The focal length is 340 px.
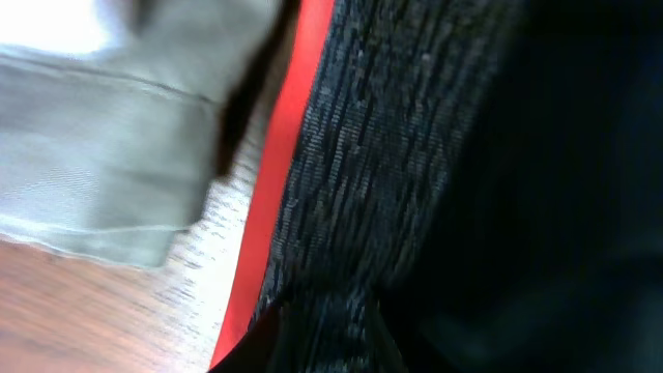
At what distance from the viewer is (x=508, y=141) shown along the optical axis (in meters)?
0.102

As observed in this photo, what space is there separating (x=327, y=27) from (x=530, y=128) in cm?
6.7

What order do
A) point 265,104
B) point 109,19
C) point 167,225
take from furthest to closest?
point 265,104
point 167,225
point 109,19

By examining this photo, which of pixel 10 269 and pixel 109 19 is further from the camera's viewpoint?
pixel 10 269

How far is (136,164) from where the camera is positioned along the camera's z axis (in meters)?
0.076

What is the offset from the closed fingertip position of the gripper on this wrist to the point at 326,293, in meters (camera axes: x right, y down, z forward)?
(-0.001, -0.001, 0.009)

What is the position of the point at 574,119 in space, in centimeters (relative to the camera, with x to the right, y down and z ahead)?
(7.2, -2.0, 10.1)

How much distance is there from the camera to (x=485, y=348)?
11.8 cm

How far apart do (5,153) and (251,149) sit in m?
0.059

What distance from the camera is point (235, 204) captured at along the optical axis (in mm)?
117

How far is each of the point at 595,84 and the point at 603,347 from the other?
92 millimetres

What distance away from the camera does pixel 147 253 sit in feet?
0.331

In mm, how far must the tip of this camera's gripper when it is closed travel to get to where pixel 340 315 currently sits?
12

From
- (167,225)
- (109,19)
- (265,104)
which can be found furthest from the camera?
(265,104)

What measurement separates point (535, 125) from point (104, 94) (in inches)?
4.52

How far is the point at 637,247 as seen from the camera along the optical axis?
11.0 cm

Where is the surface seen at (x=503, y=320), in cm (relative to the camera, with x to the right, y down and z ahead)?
(5.9, 4.6, 11.6)

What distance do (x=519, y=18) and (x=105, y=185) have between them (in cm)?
11.6

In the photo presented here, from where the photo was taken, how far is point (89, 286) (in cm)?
12.2

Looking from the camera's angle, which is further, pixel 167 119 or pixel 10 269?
pixel 10 269

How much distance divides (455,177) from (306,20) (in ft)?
0.207

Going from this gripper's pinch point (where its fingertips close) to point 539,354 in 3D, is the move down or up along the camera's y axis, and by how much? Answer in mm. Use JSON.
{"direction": "down", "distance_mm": 27}

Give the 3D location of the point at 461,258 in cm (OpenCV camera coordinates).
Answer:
(4.2, 2.4, 11.0)

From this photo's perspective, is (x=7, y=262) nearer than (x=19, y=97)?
No

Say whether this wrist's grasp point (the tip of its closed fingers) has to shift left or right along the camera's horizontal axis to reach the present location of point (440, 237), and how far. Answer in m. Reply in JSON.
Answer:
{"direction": "right", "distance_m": 0.035}

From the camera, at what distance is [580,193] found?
0.348 ft

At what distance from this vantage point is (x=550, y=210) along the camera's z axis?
10.7 centimetres
